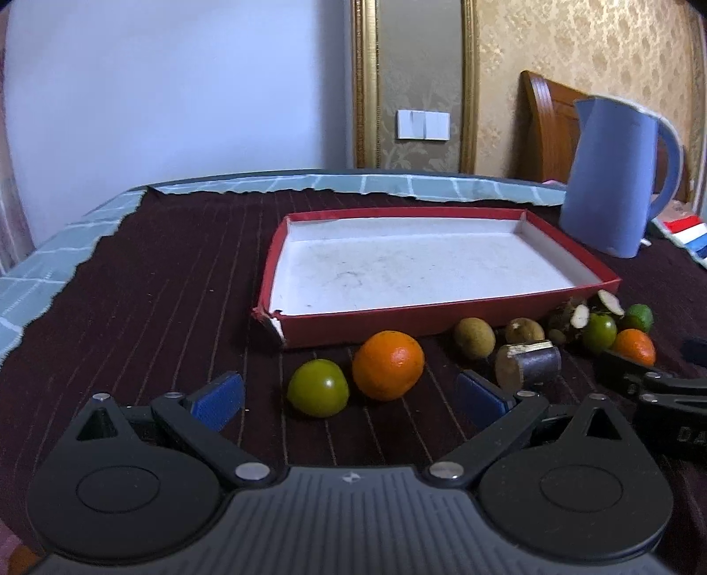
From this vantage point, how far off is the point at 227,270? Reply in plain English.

Measured from the camera, the point at 227,270 is 32.7 cm away.

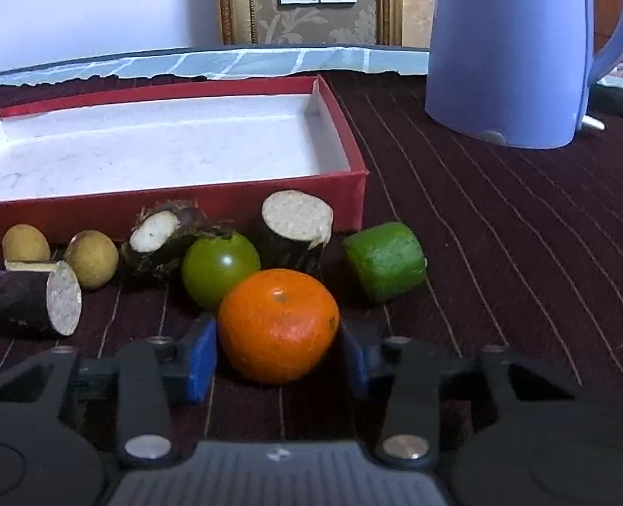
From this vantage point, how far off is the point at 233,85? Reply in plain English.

Measured from the camera, the point at 233,85 is 34.5 cm away.

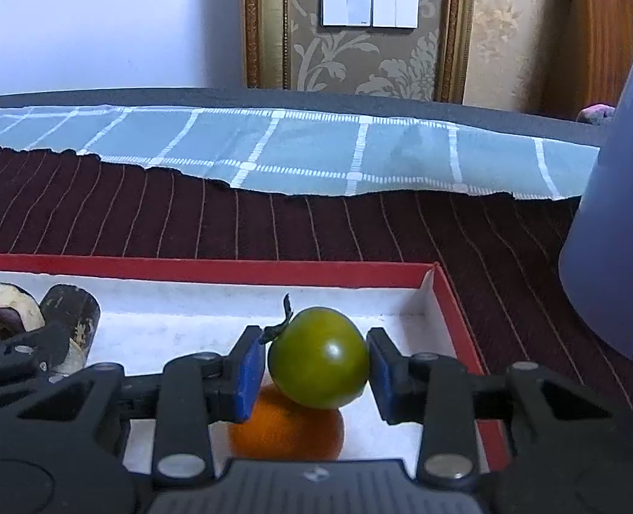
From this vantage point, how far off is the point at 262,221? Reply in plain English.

Measured from the camera, the point at 262,221 is 30.4 cm away.

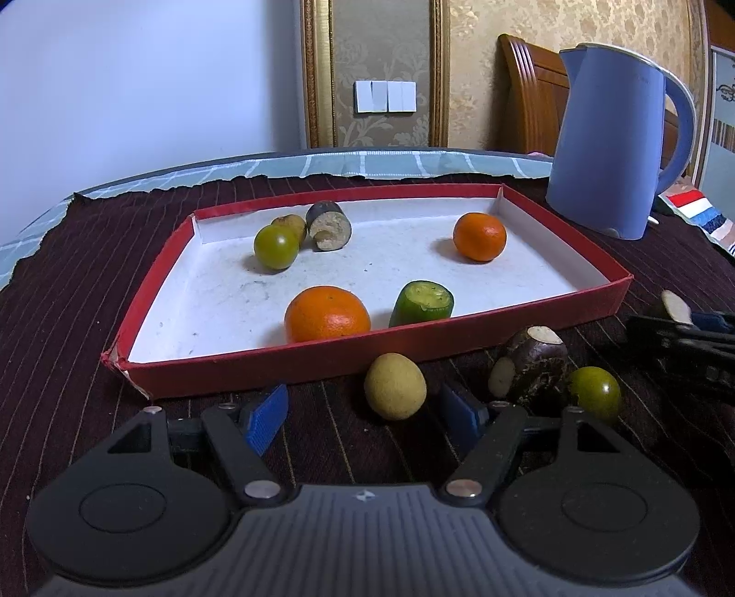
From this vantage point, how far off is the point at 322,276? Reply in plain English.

Measured from the camera, the point at 322,276 is 24.2 cm away.

